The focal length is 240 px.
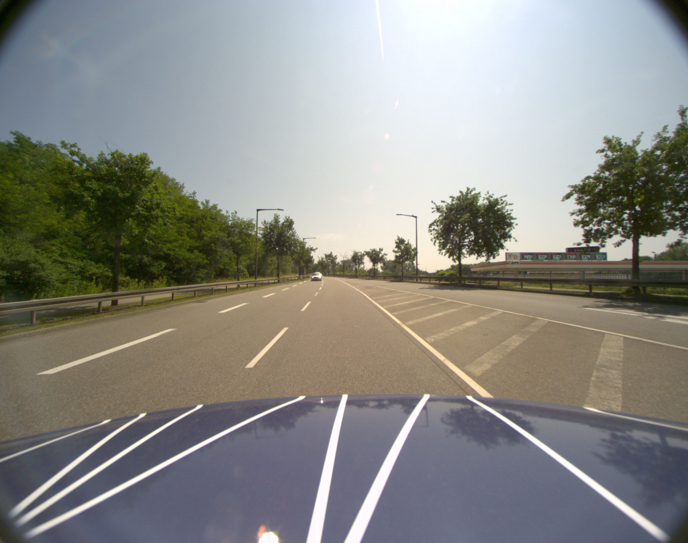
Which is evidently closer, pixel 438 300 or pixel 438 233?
pixel 438 300

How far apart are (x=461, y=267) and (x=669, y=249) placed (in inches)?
524

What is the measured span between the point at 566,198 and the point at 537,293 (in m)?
5.73

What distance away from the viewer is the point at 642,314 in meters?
7.95

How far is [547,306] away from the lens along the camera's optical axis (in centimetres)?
1002

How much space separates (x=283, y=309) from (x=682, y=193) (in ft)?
55.9

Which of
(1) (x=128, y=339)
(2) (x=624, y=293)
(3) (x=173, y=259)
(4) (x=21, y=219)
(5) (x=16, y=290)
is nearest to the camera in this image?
(1) (x=128, y=339)

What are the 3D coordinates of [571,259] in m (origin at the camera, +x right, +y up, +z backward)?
(27.46, 1.77, -29.30)

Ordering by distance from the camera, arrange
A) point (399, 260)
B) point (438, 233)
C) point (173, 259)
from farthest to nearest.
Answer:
1. point (399, 260)
2. point (173, 259)
3. point (438, 233)

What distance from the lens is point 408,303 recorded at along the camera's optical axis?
12062 millimetres

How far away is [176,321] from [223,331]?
9.45 ft

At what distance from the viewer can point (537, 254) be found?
29.6m

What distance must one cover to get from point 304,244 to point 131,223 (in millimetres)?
34348

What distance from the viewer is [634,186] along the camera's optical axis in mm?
10769

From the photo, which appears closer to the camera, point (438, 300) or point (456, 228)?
point (438, 300)

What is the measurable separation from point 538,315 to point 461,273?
1573 centimetres

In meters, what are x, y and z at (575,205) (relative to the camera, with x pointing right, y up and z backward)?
(10.12, 3.01, -10.64)

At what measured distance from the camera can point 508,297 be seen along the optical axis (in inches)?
523

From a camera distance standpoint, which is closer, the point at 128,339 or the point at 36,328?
the point at 128,339

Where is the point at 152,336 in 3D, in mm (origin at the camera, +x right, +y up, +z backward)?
(-5504, -1767, -6882)

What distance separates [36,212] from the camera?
44.8 feet

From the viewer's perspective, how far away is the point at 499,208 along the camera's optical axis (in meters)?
22.1

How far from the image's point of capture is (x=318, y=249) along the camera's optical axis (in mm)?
44620
